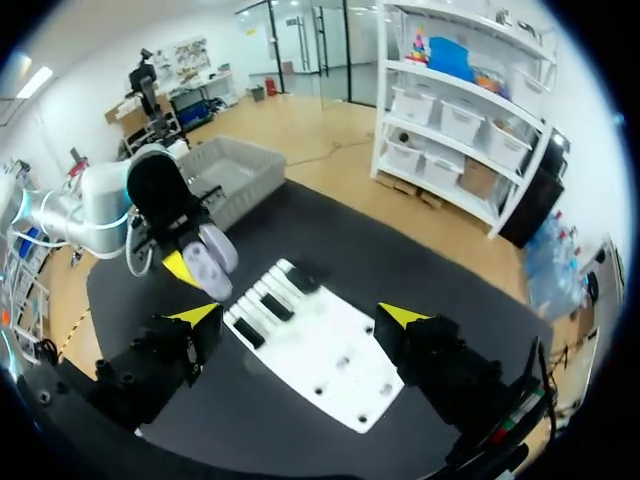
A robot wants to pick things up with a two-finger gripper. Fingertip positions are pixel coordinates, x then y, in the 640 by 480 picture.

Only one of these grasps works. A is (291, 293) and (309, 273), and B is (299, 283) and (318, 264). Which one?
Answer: A

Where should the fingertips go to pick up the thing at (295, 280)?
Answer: [[293, 295], [312, 274]]

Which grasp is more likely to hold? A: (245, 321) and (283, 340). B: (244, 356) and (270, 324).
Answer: B

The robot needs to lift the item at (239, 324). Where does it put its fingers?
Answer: [[242, 343], [260, 325]]

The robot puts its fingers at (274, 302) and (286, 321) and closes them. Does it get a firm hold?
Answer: No

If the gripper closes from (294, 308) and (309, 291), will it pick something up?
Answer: No

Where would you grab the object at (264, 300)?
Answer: [[270, 320], [287, 301]]

